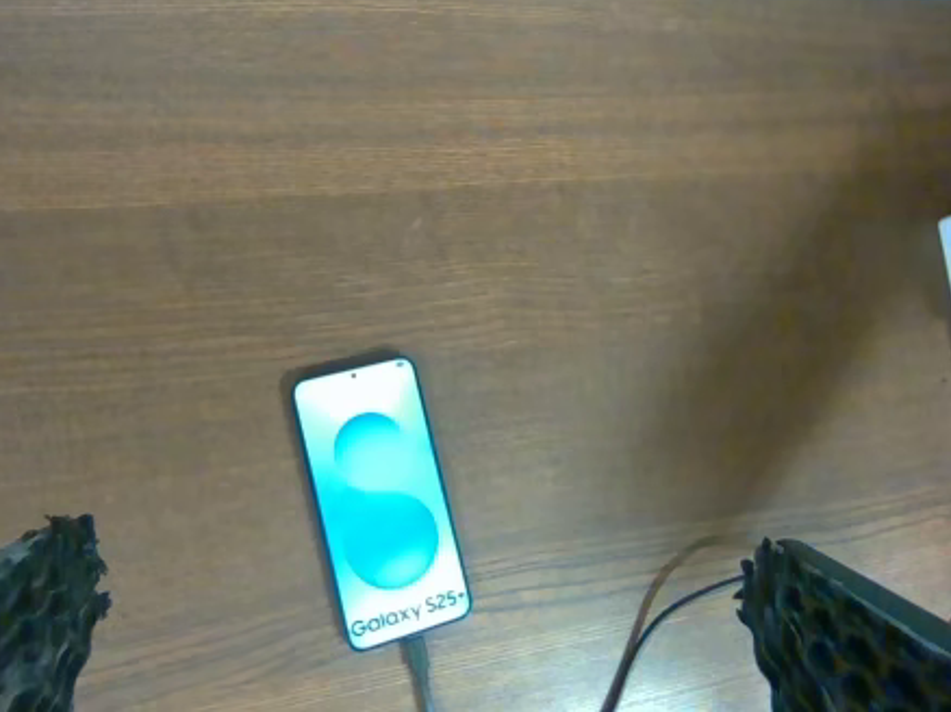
Query: What's the forward offset of the phone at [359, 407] from the fingertips along the tool axis?
Options: 47.3cm | 27.9cm
Result: 27.9cm
Query: What direction, left or right, puts the gripper in line with the phone?
Options: right | left
Result: left
